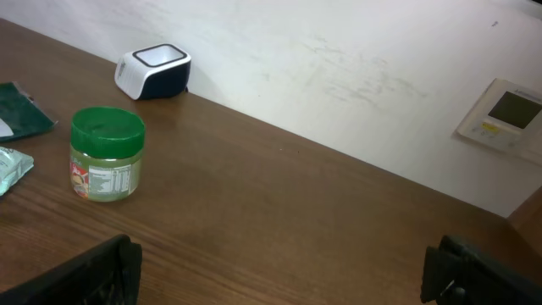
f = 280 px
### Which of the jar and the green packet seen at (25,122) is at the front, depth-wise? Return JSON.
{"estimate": "jar"}

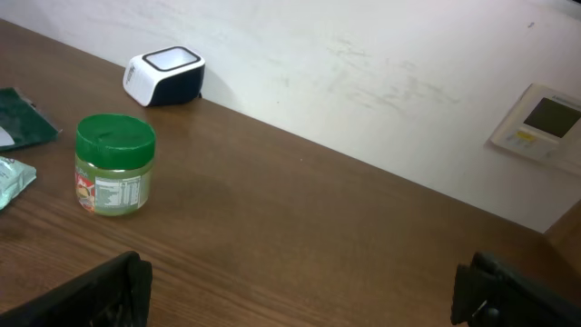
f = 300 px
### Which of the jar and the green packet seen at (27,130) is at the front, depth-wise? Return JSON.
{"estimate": "jar"}

